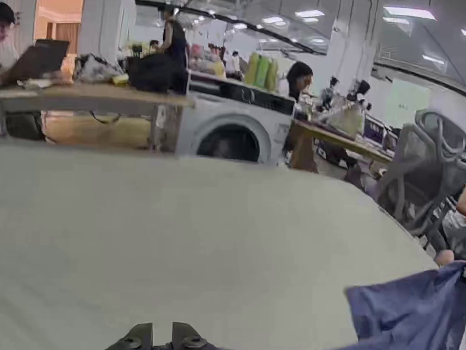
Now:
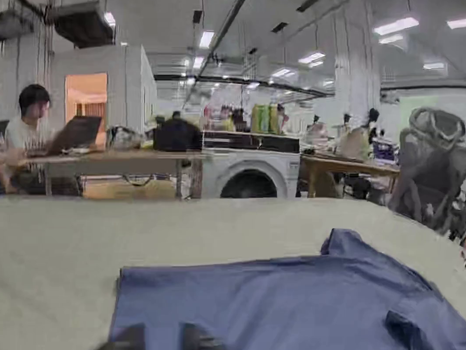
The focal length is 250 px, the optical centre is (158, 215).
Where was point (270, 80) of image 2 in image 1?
[259, 24]
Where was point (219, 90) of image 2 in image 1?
[202, 24]
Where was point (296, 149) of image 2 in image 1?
[288, 112]
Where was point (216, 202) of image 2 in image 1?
[198, 163]
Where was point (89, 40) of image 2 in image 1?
out of view
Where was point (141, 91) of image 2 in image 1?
[119, 14]
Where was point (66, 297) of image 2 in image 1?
[17, 331]
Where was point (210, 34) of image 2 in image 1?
out of view
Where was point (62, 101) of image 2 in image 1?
[31, 19]
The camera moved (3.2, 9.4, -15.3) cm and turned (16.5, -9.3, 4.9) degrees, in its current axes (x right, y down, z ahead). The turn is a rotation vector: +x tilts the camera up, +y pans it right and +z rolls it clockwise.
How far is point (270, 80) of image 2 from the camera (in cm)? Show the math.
Match in image 1: (259, 24)
Lens distortion: too large to triangulate
Estimated depth ≈ 735.7 cm
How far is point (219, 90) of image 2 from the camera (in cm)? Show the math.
Match in image 1: (202, 24)
Lens distortion: too large to triangulate
Estimated depth ≈ 744.8 cm
